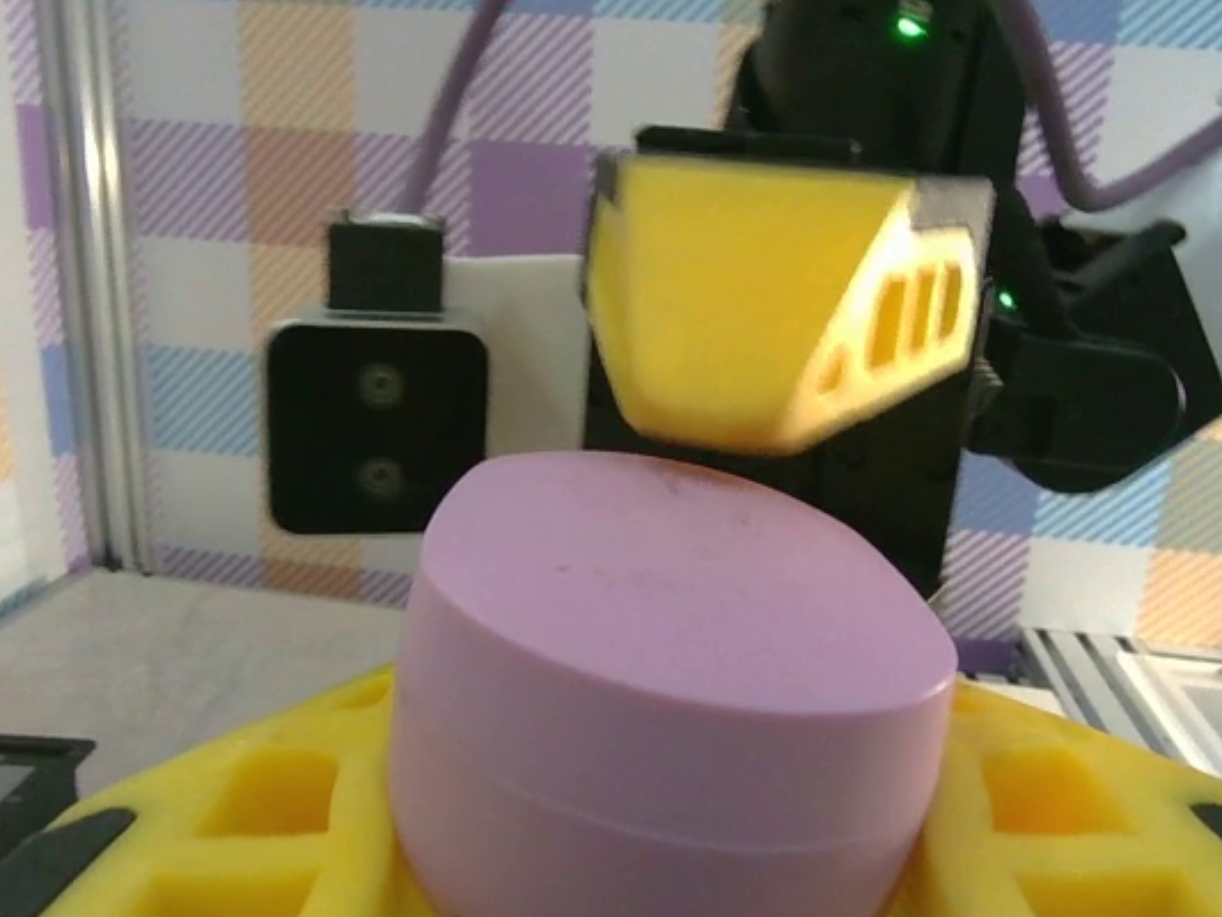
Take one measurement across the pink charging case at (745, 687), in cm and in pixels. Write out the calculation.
Physical size ≈ 3.9 cm
Endpoints: (397, 687), (950, 687)
Apparent size = 950 - 397 = 553 px
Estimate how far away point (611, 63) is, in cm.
63.2
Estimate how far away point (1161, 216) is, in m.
0.250
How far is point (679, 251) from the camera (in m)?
0.093
